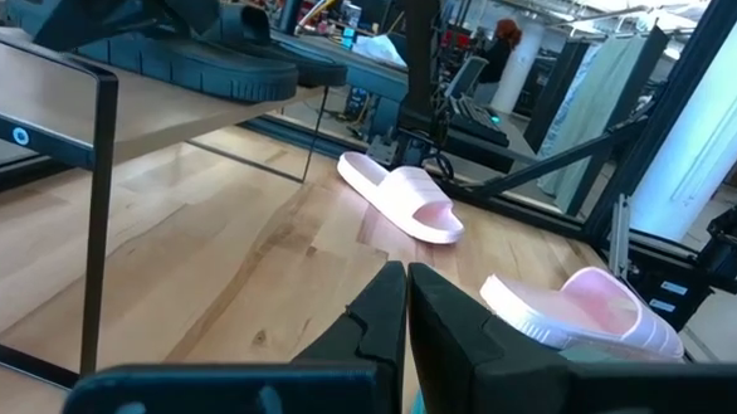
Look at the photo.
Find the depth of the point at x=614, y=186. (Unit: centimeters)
71.3 cm
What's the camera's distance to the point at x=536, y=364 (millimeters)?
56 mm
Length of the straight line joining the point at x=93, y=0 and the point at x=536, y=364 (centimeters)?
31.3 cm
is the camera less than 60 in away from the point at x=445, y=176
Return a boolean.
True
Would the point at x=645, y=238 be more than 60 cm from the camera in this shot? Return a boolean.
True
